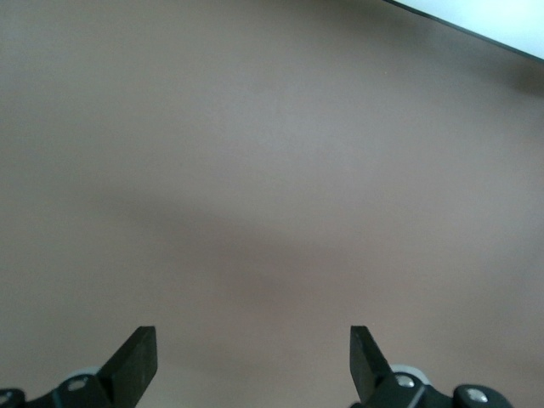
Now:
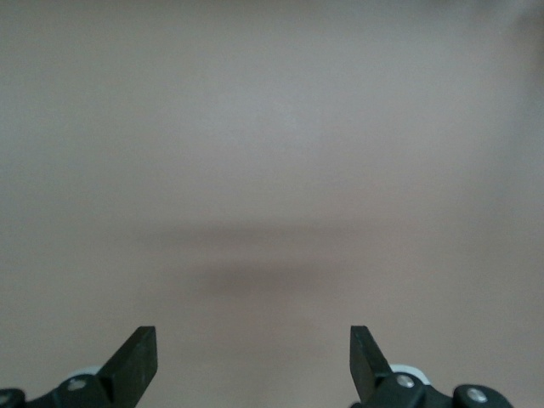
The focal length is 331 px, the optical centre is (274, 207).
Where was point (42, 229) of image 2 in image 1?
[73, 185]
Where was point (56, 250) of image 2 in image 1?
[80, 210]
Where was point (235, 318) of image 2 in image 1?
[231, 330]
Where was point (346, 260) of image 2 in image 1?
[354, 308]
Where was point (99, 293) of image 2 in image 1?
[108, 266]
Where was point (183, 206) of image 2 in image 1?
[219, 208]
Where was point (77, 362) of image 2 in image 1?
[61, 326]
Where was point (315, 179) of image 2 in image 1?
[351, 224]
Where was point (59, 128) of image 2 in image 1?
[125, 96]
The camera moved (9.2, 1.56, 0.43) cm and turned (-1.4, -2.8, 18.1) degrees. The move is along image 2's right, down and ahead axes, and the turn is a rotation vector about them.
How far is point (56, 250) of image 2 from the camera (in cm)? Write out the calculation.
Match in image 1: (80, 210)
Lens distortion: small
With the camera's turn undone = (80, 210) rotated by (1.4, 2.8, -18.1) degrees = (110, 258)
Shift in x = 110 - 56 = 54 px
Pixels from centre = 110 - 274 = -164 px
Depth = (focal length * move right - pixels from centre * move ahead) / shift = (331 * 9.2 - (-164) * 0.43) / 54 = (3045.2 - (-70.52)) / 54 = 3115.72 / 54 = 57.7 cm
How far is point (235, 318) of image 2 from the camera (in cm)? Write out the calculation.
Match in image 1: (231, 330)
Lens distortion: small
With the camera's turn undone = (231, 330) rotated by (1.4, 2.8, -18.1) degrees = (286, 325)
Shift in x = 286 - 235 = 51 px
Pixels from centre = 286 - 274 = 12 px
Depth = (focal length * move right - pixels from centre * move ahead) / shift = (331 * 9.2 - 12 * 0.43) / 51 = (3045.2 - 5.16) / 51 = 3040.04 / 51 = 59.6 cm
